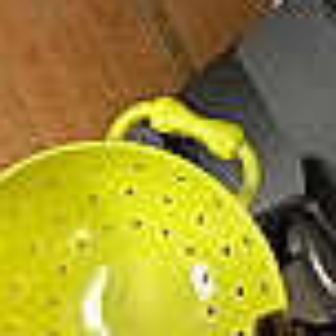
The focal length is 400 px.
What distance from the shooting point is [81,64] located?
106.2 cm

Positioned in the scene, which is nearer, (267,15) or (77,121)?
(267,15)

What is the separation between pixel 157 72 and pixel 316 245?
2.031 feet

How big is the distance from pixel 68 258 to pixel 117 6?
0.885 m

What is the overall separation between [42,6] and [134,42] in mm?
313

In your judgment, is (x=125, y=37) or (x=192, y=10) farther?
(x=125, y=37)

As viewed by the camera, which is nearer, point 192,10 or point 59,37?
point 192,10

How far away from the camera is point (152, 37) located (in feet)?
2.972

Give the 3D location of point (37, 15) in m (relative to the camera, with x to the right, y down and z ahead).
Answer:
(-0.339, -0.405, 1.101)

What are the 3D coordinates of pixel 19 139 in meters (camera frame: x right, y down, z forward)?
(-0.461, -0.093, 1.340)

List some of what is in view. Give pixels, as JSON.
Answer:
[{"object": "lime-yellow perforated bowl", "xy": [90, 267]}]

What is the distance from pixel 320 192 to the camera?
450mm

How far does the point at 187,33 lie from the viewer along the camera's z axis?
0.849 meters

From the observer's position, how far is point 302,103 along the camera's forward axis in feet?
1.535

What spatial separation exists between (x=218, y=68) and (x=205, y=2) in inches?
11.05

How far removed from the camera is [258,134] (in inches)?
21.76

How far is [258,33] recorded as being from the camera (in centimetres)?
48.4

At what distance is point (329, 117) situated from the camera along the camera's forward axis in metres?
0.450
